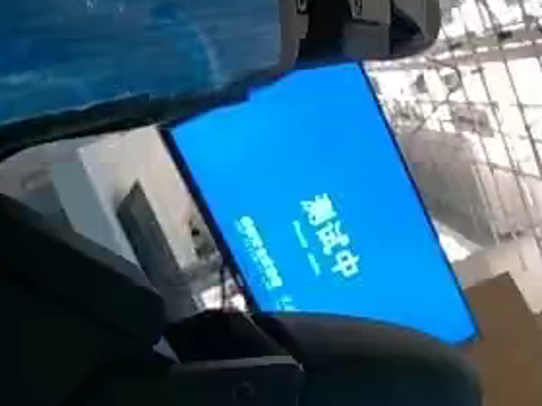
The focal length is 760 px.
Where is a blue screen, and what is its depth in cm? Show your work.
Location: (320, 215)
Endpoints: (235, 271), (417, 191)
Size in pixels = sqrt((417 - 235)**2 + (271 - 191)**2) = 199 px
Physical size ~ 33.5 cm
Distance = focal length * physical size / size in pixels = 760 * 33.5 / 199 = 127.9 cm
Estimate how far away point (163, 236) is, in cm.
129.3
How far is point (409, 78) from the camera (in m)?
5.83
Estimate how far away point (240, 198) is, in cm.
125.6
